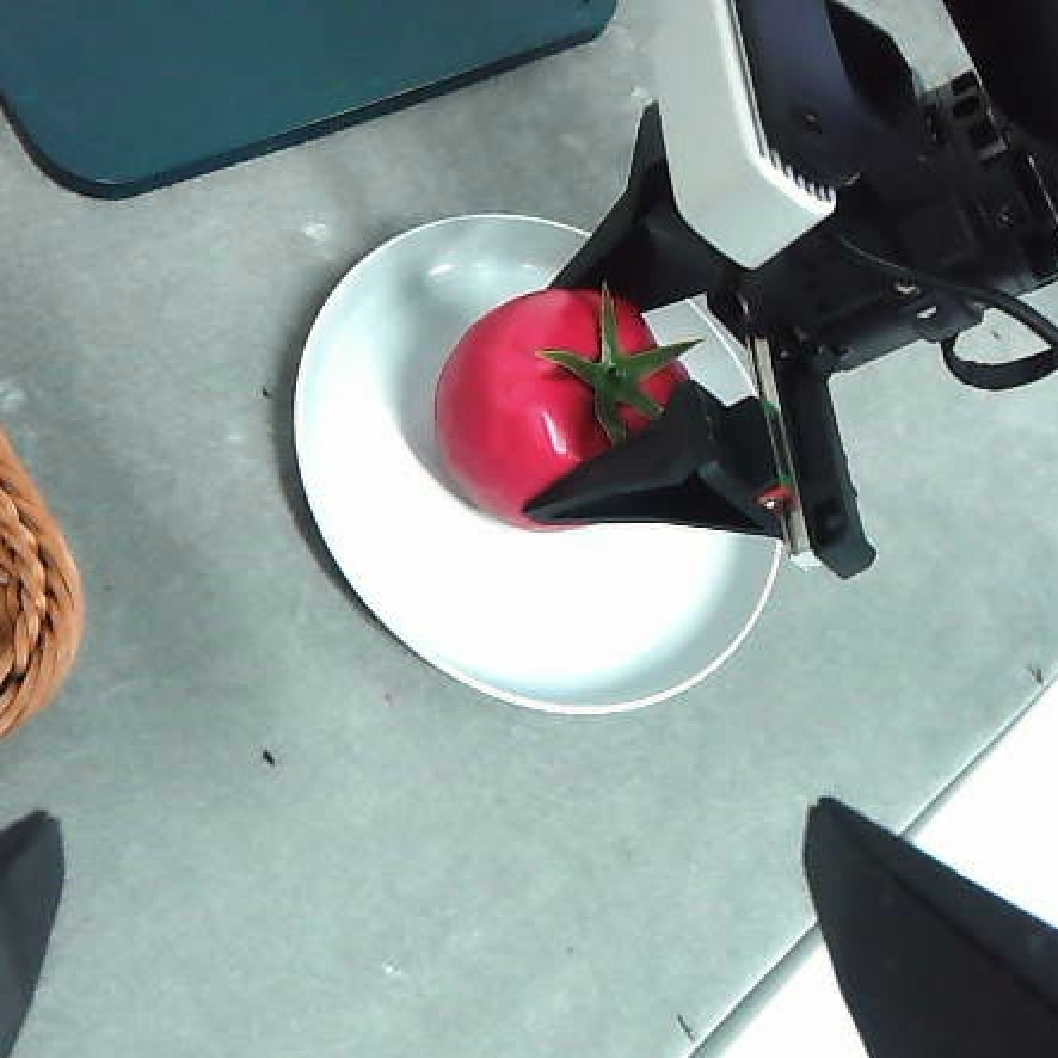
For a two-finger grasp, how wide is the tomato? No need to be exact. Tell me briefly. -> It's about 0.08 m across.
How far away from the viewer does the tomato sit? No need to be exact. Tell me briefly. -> It's roughly 0.33 m from the lens.
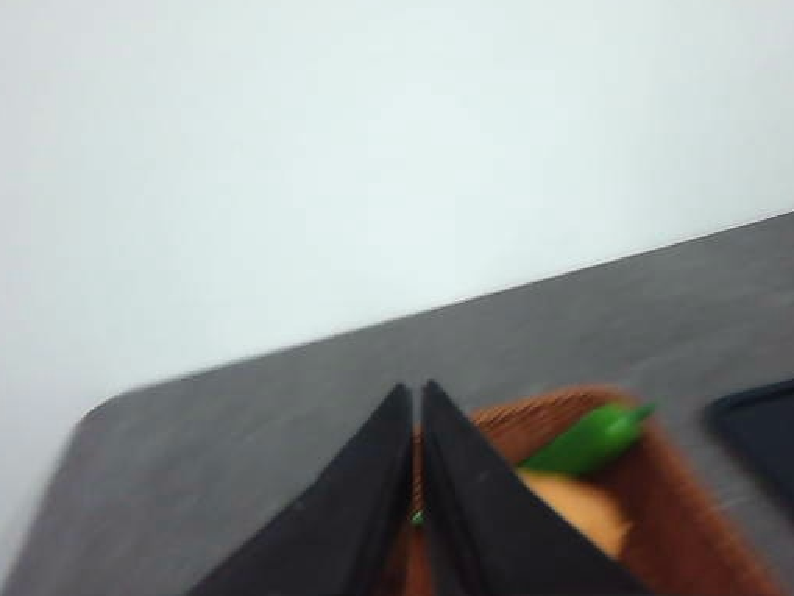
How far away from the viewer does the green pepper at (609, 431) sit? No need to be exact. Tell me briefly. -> It's roughly 0.44 m from the lens.
